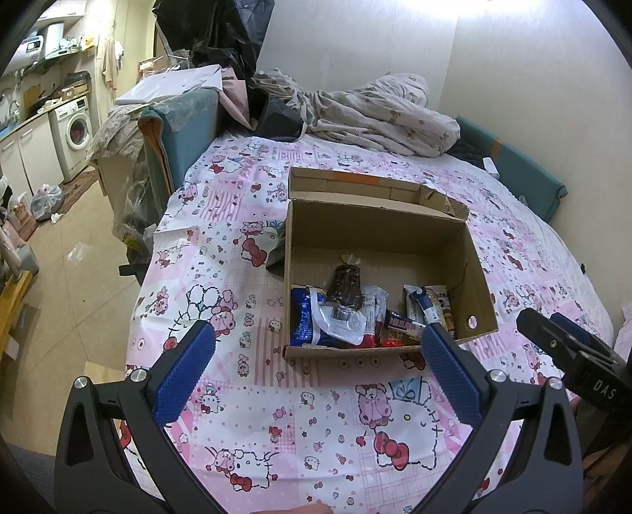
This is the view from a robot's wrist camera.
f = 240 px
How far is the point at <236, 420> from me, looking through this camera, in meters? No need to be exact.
0.22 meters.
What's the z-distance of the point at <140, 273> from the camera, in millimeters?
593 millimeters.
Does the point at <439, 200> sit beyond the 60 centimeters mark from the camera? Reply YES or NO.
NO.
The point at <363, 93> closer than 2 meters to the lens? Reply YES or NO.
YES.
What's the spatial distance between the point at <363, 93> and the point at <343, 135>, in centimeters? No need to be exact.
31 centimeters.
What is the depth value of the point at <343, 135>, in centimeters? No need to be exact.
92 centimeters.
